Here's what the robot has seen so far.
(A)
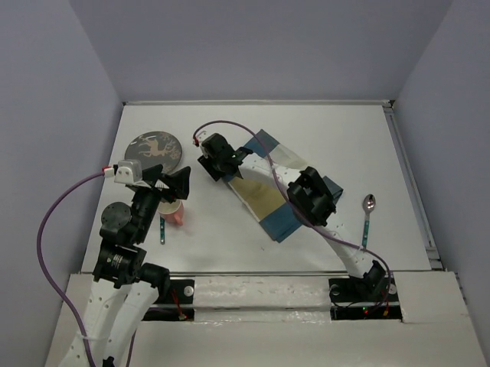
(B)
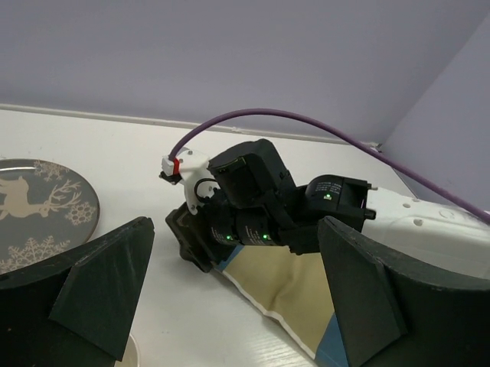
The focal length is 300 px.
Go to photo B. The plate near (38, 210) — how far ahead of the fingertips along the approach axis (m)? 0.172
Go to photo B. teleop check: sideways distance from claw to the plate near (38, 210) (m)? left 0.305
